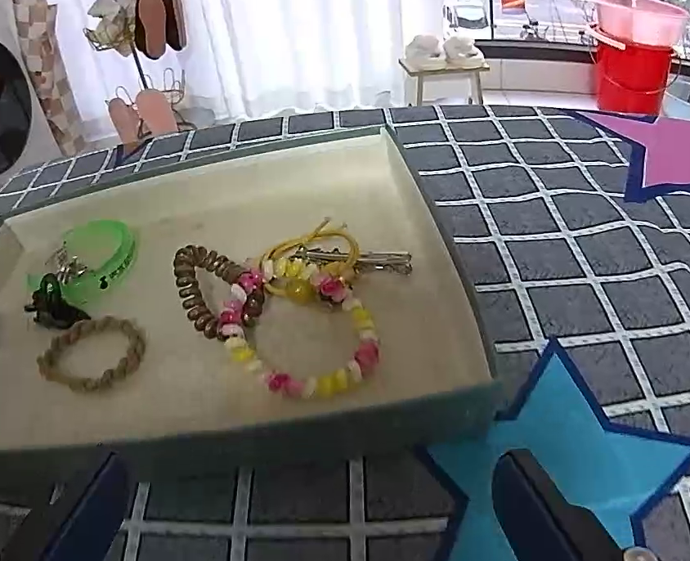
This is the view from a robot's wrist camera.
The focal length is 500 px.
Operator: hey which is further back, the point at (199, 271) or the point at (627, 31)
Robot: The point at (627, 31)
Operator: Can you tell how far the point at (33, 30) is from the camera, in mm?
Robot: 1365 millimeters
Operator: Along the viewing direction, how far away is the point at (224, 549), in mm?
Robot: 158 millimeters
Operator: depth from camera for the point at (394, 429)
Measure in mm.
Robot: 169 millimeters
